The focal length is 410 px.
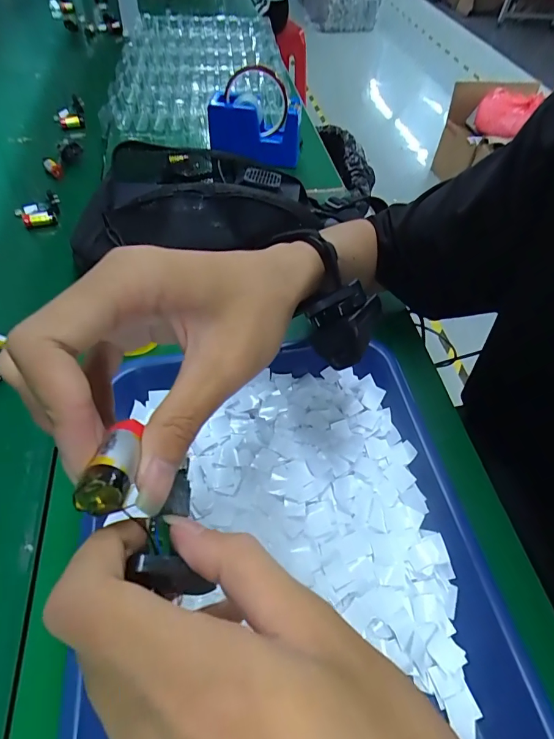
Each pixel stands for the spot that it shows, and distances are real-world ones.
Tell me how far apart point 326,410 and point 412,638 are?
0.543 feet

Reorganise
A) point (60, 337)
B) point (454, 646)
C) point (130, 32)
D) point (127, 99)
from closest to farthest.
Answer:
point (60, 337), point (454, 646), point (127, 99), point (130, 32)

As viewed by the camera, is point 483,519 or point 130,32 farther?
point 130,32

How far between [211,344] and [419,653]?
0.23m

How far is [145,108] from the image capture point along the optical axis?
2.440 feet

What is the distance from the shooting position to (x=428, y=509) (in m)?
0.29

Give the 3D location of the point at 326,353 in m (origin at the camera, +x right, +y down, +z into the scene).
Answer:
(0.030, -0.010, 0.246)

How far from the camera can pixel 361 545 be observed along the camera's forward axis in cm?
27.7

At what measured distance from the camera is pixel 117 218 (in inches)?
16.92

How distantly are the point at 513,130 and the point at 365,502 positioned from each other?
2293mm

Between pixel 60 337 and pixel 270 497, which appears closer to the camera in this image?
pixel 60 337

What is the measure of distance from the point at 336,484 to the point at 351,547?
0.04 meters

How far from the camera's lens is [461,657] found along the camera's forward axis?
24.8 centimetres

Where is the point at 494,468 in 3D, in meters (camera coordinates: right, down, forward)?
(0.226, 0.103, 0.423)

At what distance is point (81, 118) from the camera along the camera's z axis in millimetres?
658

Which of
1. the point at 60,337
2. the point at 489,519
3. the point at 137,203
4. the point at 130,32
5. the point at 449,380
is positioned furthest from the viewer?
the point at 130,32

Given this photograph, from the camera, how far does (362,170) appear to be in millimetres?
1024

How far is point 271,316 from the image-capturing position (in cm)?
17.7

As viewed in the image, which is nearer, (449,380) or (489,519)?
(489,519)

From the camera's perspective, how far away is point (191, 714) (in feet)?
0.29

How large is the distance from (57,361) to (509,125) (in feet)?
8.05

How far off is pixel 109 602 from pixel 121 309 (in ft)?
0.29

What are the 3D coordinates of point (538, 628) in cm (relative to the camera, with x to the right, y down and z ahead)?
(19.0, 18.8, 29.6)
